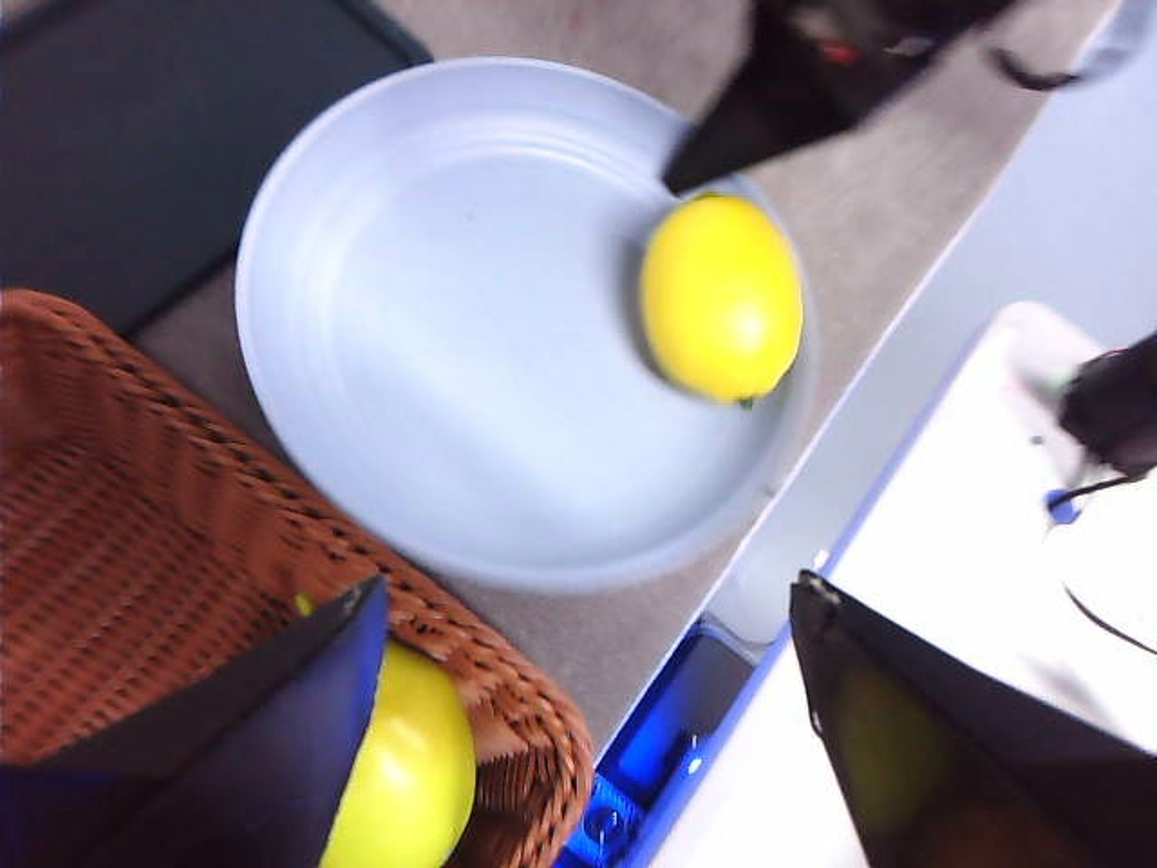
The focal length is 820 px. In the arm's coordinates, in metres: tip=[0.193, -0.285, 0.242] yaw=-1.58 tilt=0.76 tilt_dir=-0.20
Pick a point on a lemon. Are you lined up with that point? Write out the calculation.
Lemon: pixel (407, 800)
Going straight down, the gripper lands at: (504, 693)
Offset right in the picture ≈ -0.031 m
Offset up in the picture ≈ -0.034 m
Picture right, in the arm's axes = (cos(yaw), sin(yaw)) = (cos(-1.58), sin(-1.58)) = (-0.009, -1.000)
Picture up, in the arm's axes = (-sin(yaw), cos(yaw)) = (1.000, -0.009)
Move = offset right × picture right + offset up × picture up = -0.031 × (-0.009, -1.000) + (-0.034) × (1.000, -0.009) = (-0.034, 0.031) m
Target = tip + move = (0.193, -0.285) + (-0.034, 0.031) = (0.159, -0.254) m
Length of the move = √((-0.034)² + 0.031²) = 0.046 m
Lined up (within 0.02 m)? 0.046 ≥ 0.02, so no
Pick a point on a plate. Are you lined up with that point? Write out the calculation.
Plate: pixel (443, 239)
Going straight down, the gripper lands at: (504, 693)
Offset right in the picture ≈ -0.035 m
Offset up in the picture ≈ 0.212 m
Picture right, in the arm's axes = (cos(yaw), sin(yaw)) = (cos(-1.58), sin(-1.58)) = (-0.009, -1.000)
Picture up, in the arm's axes = (-sin(yaw), cos(yaw)) = (1.000, -0.009)
Move = offset right × picture right + offset up × picture up = -0.035 × (-0.009, -1.000) + 0.212 × (1.000, -0.009) = (0.212, 0.033) m
Target = tip + move = (0.193, -0.285) + (0.212, 0.033) = (0.405, -0.252) m
Length of the move = √(0.212² + 0.033²) = 0.215 m
Lined up (within 0.02 m)? 0.215 ≥ 0.02, so no
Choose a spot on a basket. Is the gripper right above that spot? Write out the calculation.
Basket: pixel (163, 543)
Going straight down, the gripper lands at: (504, 693)
Offset right in the picture ≈ -0.138 m
Offset up in the picture ≈ 0.061 m
Picture right, in the arm's axes = (cos(yaw), sin(yaw)) = (cos(-1.58), sin(-1.58)) = (-0.009, -1.000)
Picture up, in the arm's axes = (-sin(yaw), cos(yaw)) = (1.000, -0.009)
Move = offset right × picture right + offset up × picture up = -0.138 × (-0.009, -1.000) + 0.061 × (1.000, -0.009) = (0.062, 0.137) m
Target = tip + move = (0.193, -0.285) + (0.062, 0.137) = (0.255, -0.148) m
Length of the move = √(0.062² + 0.137²) = 0.150 m
Lined up (within 0.02 m)? 0.150 ≥ 0.02, so no
